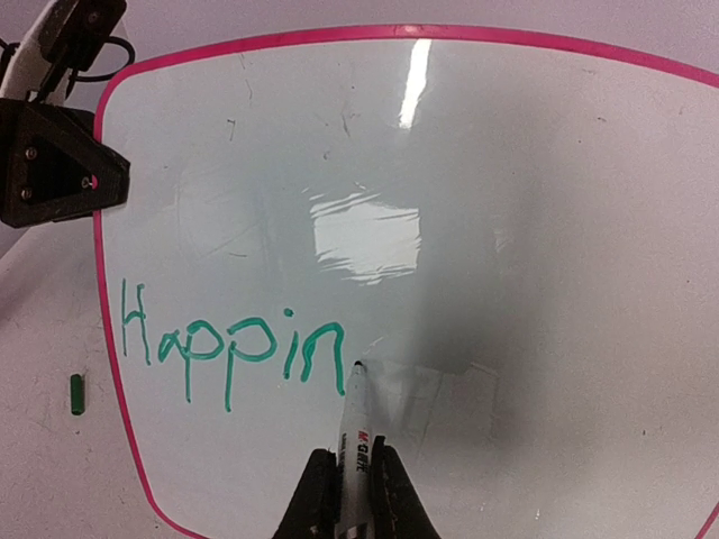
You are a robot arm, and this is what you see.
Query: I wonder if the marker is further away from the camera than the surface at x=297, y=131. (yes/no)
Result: no
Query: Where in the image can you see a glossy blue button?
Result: I don't see the glossy blue button anywhere in the frame.
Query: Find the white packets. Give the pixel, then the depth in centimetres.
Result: I can't spot any white packets.
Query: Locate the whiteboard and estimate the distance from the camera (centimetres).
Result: x=517, y=180, 12.3 cm
